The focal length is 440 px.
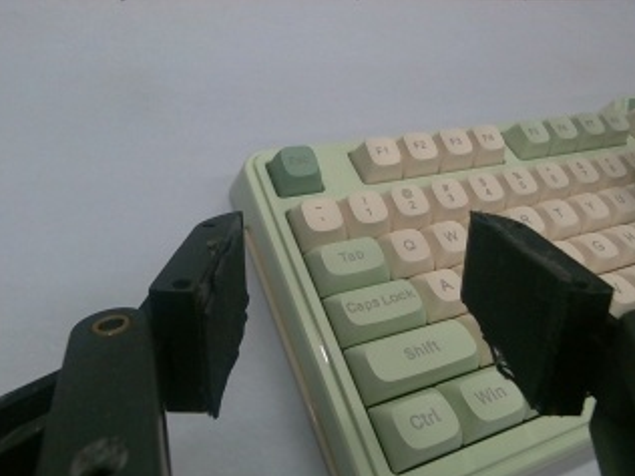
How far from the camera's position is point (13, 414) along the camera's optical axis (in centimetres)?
6.2

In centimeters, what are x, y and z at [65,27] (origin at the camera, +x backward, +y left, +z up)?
(-28.8, 16.9, 14.1)

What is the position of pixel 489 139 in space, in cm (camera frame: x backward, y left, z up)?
(-20.3, -7.9, 4.6)

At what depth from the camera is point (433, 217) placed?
175mm

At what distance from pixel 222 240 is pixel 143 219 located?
11.7 cm

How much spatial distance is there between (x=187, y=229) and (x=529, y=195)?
0.149 meters

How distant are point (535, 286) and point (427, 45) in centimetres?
32.1

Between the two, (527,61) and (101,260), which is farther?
(527,61)

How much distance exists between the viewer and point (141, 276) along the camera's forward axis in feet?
0.563

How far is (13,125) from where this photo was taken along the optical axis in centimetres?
21.7

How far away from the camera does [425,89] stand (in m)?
0.304

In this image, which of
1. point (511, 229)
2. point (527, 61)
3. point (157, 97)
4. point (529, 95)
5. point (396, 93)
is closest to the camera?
point (511, 229)

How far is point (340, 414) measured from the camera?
4.92 inches

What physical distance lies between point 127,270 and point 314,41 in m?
0.235

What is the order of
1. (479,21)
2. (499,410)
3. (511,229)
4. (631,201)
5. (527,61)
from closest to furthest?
(511,229) → (499,410) → (631,201) → (527,61) → (479,21)

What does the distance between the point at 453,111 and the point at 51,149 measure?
237mm

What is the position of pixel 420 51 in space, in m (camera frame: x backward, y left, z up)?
(-0.342, -0.081, 0.146)

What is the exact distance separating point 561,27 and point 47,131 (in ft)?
1.485

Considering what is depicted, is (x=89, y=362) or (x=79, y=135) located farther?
(x=79, y=135)

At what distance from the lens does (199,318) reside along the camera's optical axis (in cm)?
7.1

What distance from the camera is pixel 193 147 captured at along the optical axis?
22.7 cm

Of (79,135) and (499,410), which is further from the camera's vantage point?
(79,135)

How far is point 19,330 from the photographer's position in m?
0.150
